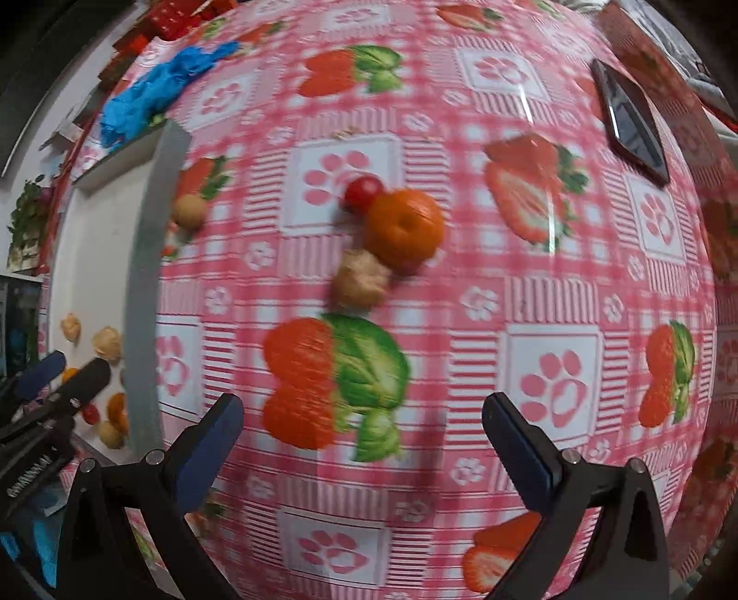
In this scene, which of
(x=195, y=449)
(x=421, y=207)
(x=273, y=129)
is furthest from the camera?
(x=273, y=129)

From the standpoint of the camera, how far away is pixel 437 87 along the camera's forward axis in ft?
0.51

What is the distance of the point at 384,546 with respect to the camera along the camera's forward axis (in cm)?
13.9

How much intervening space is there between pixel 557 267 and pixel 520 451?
11.3 centimetres

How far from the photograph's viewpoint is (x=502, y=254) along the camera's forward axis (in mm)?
143

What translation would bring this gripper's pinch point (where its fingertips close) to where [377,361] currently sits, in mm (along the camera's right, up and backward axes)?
(7, 12, -21)

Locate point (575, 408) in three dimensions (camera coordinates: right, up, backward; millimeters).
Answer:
(127, -55, -128)

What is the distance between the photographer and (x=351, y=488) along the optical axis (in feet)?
0.48

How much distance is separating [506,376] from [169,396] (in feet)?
0.74

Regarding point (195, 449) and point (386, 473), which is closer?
point (195, 449)

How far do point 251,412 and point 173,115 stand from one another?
315mm

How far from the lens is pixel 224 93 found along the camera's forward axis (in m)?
0.19

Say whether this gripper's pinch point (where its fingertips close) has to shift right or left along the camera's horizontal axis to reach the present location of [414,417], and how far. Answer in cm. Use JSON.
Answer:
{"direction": "right", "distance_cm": 2.7}

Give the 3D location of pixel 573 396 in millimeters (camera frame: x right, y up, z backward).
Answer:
(124, -47, -129)

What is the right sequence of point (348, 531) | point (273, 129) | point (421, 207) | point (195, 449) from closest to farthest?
point (195, 449), point (421, 207), point (348, 531), point (273, 129)

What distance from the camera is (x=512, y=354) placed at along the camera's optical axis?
0.453ft

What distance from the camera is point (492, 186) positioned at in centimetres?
14.6

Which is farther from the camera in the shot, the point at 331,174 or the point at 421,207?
the point at 331,174

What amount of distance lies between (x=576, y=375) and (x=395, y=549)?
0.516 ft

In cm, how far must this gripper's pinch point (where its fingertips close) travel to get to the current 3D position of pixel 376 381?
2.1

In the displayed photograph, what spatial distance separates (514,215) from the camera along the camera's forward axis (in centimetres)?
14.3

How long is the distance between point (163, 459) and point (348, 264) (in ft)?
0.36

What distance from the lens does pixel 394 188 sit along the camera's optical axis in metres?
0.16

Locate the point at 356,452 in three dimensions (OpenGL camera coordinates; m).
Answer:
(-0.003, -0.077, -0.148)

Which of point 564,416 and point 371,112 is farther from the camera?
point 371,112

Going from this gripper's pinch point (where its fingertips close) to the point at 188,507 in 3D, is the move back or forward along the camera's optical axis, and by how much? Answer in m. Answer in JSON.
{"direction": "back", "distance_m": 0.074}

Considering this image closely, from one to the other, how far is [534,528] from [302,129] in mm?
321
